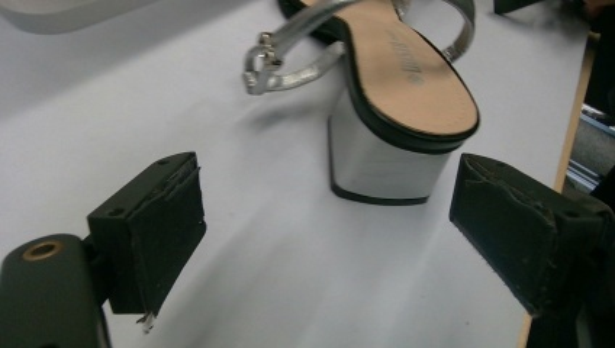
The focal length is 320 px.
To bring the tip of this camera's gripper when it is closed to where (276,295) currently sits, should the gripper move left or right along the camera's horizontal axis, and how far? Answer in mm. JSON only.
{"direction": "left", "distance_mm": 22}

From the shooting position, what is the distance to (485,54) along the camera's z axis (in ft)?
0.823

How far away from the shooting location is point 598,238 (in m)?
0.064

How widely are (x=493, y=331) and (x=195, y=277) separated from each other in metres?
0.125

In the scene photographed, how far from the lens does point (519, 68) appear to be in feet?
0.816

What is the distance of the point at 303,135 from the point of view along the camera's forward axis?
0.171 meters

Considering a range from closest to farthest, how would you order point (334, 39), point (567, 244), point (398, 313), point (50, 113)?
1. point (567, 244)
2. point (398, 313)
3. point (50, 113)
4. point (334, 39)

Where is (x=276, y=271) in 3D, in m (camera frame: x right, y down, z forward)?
(-0.013, 0.040, 0.129)

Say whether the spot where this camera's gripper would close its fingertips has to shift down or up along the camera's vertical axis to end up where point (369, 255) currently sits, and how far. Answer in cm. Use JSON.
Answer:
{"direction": "down", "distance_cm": 3.4}

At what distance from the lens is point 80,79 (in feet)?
0.539

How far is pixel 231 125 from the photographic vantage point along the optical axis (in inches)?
6.52

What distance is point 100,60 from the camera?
0.569 ft

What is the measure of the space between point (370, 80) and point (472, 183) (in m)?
0.058

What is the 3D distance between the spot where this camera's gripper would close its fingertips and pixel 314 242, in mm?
40

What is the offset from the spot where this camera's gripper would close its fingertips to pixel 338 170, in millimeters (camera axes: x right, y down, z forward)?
(5, -4, 38)

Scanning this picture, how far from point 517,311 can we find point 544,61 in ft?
0.740

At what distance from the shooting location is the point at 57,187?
0.430ft

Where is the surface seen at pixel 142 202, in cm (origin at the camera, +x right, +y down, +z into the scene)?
(-3.7, 0.6, 7.1)

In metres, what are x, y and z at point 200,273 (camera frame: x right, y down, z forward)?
(-0.042, 0.039, 0.123)

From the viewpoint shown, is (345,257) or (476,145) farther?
(476,145)

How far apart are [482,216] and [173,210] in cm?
8.3

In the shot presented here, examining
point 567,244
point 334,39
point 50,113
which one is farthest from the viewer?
point 334,39

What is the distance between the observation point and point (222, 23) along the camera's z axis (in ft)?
0.691

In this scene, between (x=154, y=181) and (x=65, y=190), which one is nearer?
(x=154, y=181)

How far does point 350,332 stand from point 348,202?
0.188 feet

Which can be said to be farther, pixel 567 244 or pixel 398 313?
pixel 398 313
